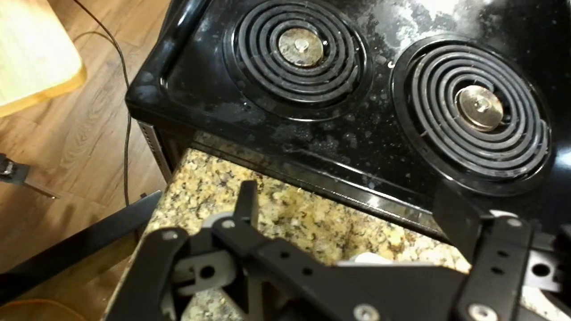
measured depth of the point at x=142, y=19: 141.8 centimeters
the point at x=89, y=39 depth estimate: 133.8 centimeters
z offset the point at x=88, y=195 from the point at x=250, y=173: 75.2 centimeters
more remote of the point at x=122, y=207 and the point at x=263, y=166: the point at x=122, y=207
